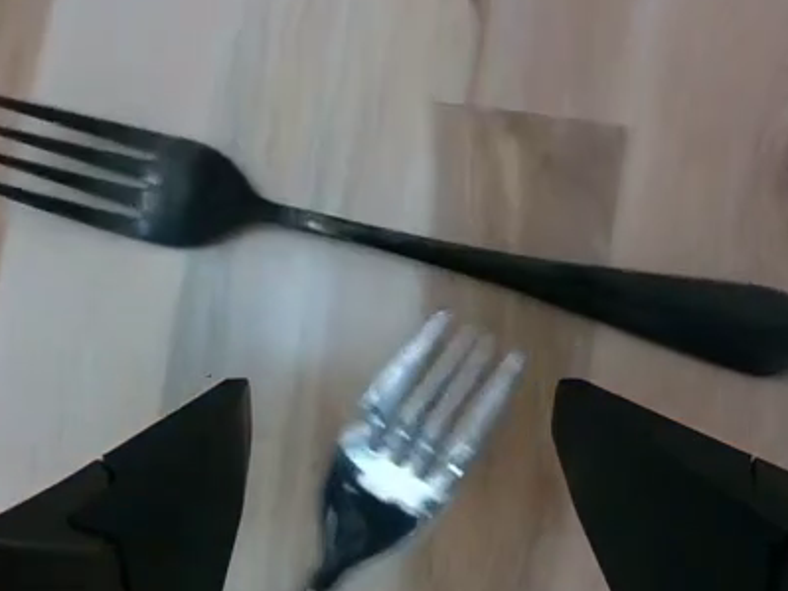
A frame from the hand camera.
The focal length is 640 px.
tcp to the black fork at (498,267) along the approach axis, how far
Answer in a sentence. Measured along the approach axis, the fingertips are short of the black fork at (498,267) by 1.1 in.
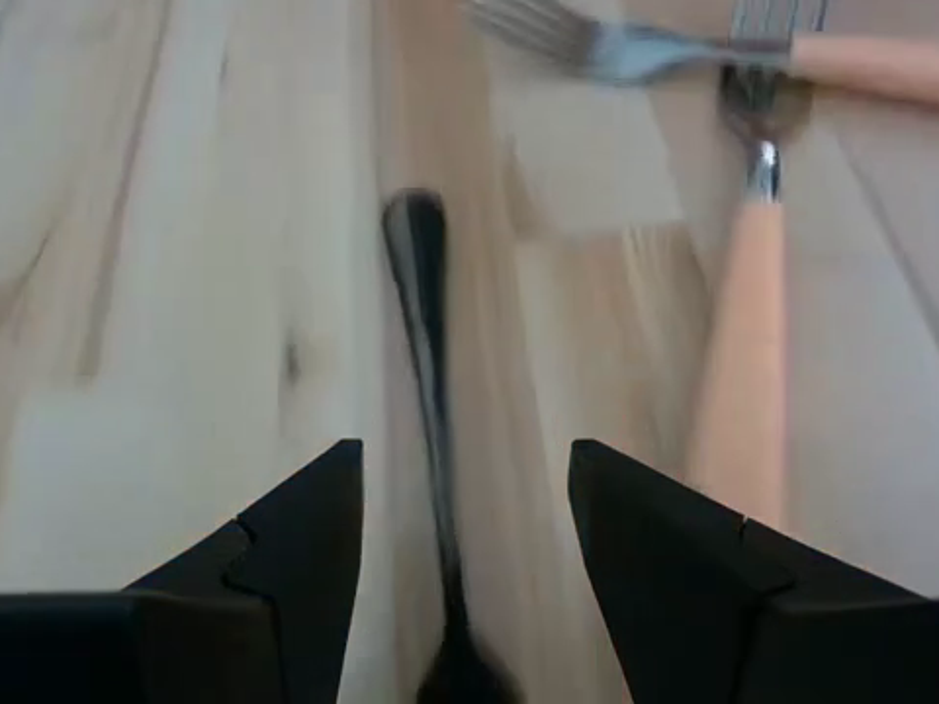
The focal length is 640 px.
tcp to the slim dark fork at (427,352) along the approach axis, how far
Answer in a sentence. Measured along the approach axis, the fingertips are short of the slim dark fork at (427,352) by 1.7 in.
